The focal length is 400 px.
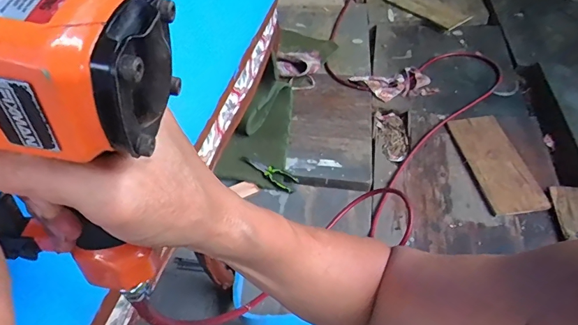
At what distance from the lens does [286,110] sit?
143.3cm

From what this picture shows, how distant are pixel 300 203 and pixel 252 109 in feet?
1.153

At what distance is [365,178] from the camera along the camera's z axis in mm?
1255

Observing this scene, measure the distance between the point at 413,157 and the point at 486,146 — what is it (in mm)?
244

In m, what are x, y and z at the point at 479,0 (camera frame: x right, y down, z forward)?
(0.992, -0.844, 2.054)

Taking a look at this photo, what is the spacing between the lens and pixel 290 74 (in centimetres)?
156.1

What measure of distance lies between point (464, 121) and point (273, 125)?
685 millimetres

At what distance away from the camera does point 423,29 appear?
6.026 ft

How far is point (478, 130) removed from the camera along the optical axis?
1.371 meters

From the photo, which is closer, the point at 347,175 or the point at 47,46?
the point at 47,46

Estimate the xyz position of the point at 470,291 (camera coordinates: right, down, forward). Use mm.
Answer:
(122, 87, 265)

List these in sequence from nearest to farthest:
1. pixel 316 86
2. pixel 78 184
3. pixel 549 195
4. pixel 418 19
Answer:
pixel 78 184 → pixel 549 195 → pixel 316 86 → pixel 418 19

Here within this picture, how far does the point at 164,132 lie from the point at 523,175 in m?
1.343

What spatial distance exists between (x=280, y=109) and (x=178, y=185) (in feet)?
4.080

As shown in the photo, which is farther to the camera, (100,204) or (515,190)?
(515,190)

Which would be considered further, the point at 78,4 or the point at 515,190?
the point at 515,190

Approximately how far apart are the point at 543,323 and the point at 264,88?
1.189 metres

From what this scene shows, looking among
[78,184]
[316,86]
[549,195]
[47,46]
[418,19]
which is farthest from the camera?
[418,19]

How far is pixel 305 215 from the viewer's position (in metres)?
1.184

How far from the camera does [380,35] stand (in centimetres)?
184.8

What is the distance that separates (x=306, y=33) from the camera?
1857 millimetres

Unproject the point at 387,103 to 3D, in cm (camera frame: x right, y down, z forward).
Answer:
(37.7, -22.7, 152.0)

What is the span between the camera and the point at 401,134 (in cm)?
145.0
